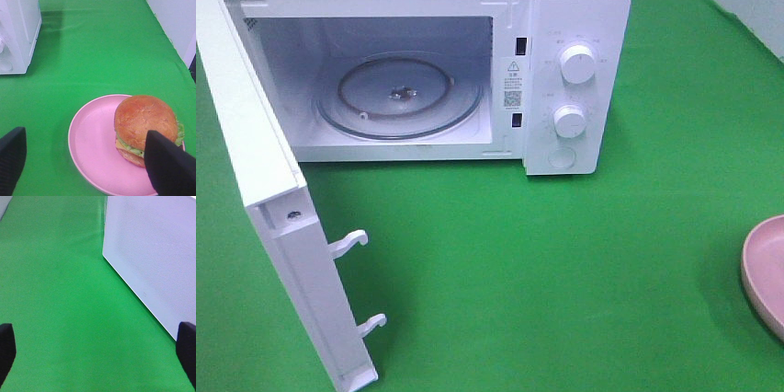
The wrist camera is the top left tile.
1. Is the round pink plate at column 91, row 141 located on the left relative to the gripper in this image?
No.
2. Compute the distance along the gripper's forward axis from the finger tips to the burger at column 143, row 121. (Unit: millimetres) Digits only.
180
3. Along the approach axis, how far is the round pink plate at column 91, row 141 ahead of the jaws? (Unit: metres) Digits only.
0.230
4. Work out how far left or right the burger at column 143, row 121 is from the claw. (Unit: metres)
right 0.090
